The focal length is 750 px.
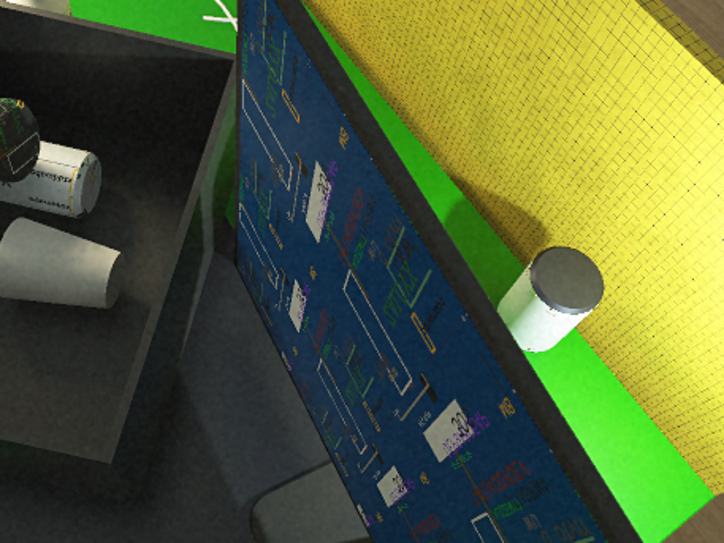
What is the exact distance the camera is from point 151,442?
682 mm

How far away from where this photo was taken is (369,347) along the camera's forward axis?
0.44 metres

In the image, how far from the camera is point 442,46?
0.85 metres

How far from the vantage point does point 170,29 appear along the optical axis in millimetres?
939

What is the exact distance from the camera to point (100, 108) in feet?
2.67

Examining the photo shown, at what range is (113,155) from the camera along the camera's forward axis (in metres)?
0.84

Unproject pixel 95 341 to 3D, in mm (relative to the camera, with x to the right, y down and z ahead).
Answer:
(-268, 70, 739)

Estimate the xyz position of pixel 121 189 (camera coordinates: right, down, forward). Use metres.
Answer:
(-0.268, -0.092, 0.820)

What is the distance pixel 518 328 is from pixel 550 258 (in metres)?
0.09

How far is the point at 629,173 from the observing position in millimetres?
713

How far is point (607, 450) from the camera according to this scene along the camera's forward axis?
0.78 meters

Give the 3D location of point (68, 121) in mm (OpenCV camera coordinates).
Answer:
(-337, -173, 845)

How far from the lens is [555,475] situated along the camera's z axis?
11.61 inches
